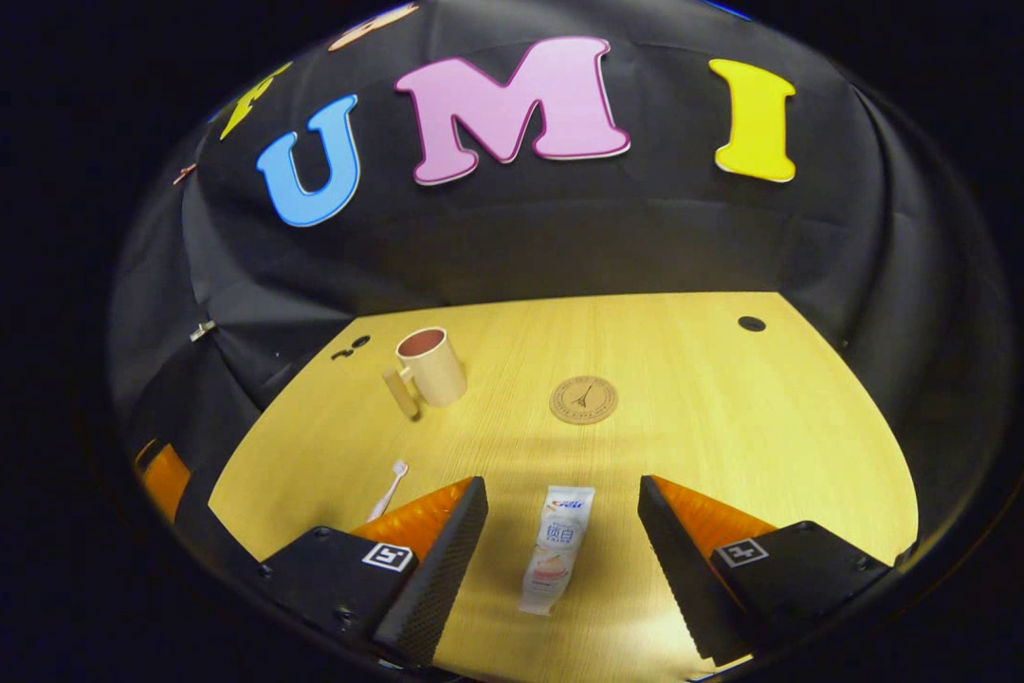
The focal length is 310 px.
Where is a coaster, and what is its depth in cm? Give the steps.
Location: (583, 399)
Edges: (550, 400), (616, 400)
Apparent size = 616 - 550 = 66 px
Physical size ≈ 8.7 cm
Depth = focal length × physical size / apparent size = 310 × 8.7 / 66 = 40.9 cm
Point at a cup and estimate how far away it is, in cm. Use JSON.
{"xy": [431, 366], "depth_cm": 37.9}
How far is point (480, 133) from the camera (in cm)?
35.7
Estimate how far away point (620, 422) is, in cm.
35.2
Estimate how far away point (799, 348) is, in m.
0.40
